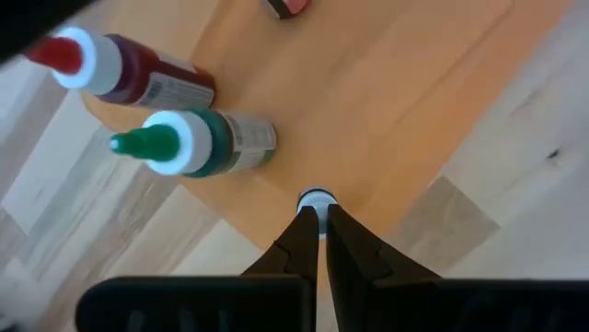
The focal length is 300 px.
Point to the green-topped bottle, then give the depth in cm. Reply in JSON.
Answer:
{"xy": [189, 142], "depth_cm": 12.0}

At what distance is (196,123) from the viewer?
0.12 metres

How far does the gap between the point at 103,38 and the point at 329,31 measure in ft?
0.42

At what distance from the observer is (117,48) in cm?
13.5

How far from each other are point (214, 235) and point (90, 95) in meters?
0.16

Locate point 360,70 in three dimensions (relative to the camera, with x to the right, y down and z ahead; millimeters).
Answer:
(41, -63, 191)

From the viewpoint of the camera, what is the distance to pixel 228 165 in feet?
0.49

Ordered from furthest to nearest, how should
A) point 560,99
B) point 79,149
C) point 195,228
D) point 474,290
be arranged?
point 79,149 → point 195,228 → point 560,99 → point 474,290

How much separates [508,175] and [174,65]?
206 mm

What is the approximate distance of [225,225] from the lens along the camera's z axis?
229 millimetres

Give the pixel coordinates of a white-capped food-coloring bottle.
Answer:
[315,197]

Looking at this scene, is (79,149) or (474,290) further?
(79,149)

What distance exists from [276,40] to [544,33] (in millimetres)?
156

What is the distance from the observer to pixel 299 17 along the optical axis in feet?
0.65

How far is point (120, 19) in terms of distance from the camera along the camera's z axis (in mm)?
237

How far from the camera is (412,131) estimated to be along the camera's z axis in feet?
0.61

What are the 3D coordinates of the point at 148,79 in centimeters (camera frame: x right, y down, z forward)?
(-7.6, -4.6, 15.2)

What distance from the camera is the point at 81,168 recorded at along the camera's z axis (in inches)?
10.37

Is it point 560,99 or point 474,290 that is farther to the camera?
point 560,99
